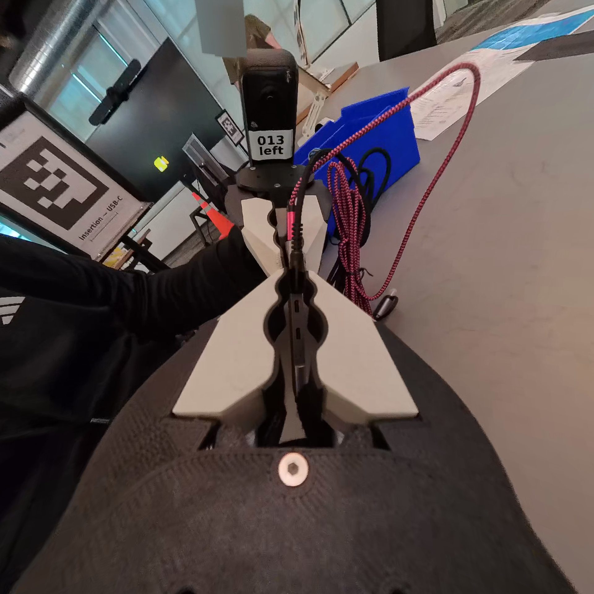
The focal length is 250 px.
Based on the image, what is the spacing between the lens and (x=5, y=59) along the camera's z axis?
306.6 centimetres

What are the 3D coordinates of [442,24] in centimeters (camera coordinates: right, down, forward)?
(205.3, -383.8, 351.5)

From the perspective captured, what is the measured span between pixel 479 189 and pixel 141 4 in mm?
5366

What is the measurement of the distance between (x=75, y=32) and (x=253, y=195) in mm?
4958

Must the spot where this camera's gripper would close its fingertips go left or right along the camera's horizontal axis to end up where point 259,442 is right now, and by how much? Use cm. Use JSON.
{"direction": "left", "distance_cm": 3.7}

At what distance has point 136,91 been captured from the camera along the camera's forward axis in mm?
2822

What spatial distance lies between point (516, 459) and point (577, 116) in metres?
0.352

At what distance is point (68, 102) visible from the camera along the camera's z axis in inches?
146.02

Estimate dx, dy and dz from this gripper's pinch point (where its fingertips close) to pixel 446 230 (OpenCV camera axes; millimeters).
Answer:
(166, -59, 125)

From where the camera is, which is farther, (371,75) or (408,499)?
(371,75)

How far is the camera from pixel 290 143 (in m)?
0.233

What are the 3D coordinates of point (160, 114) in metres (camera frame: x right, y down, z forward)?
(-1.625, -2.173, 2.959)

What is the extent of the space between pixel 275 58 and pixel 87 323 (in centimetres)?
34.0

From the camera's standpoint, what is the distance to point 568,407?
0.142m

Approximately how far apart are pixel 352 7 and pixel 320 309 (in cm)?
548.4

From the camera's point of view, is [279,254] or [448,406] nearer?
[448,406]

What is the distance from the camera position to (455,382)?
18.3cm

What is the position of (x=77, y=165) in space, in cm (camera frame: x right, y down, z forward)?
(-54.4, -32.7, 61.8)

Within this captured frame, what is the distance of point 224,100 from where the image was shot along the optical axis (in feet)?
13.419

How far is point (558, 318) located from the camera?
17.0cm

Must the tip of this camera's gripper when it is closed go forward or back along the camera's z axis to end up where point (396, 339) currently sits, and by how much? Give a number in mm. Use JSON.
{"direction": "back", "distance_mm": 66}

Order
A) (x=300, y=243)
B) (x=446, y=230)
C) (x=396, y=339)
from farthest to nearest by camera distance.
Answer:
(x=446, y=230) > (x=300, y=243) > (x=396, y=339)

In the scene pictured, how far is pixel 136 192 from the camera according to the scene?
70.6 centimetres

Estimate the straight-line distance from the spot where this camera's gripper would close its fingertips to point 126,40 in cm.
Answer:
528.5

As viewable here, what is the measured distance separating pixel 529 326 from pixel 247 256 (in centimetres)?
27.5

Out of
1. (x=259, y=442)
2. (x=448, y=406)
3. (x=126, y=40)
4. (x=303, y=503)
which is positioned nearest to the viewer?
(x=303, y=503)

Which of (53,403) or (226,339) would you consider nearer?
(226,339)
